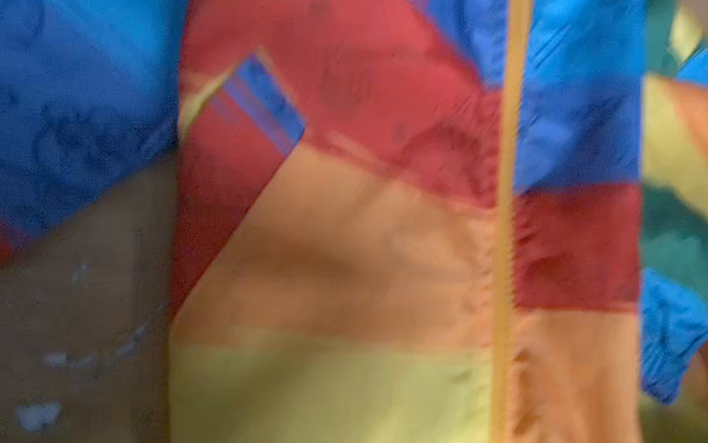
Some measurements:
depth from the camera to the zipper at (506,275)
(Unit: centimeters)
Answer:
17.7
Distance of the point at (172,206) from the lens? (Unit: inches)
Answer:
5.4
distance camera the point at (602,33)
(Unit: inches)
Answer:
7.8
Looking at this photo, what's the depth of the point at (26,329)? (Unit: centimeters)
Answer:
11.9
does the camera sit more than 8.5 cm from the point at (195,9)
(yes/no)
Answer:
yes
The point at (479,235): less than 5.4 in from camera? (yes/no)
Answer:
no
